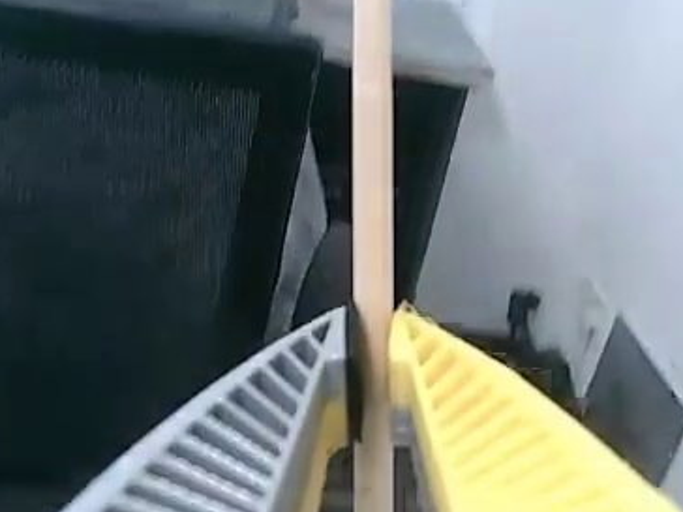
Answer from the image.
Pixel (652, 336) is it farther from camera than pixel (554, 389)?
Nope.
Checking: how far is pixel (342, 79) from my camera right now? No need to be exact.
1.4 metres.
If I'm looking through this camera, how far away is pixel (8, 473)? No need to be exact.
0.7 metres.
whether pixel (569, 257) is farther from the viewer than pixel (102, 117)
Yep.
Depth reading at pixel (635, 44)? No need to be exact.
1.3 metres.
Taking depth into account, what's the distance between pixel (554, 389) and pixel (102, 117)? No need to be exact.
1.0 metres.
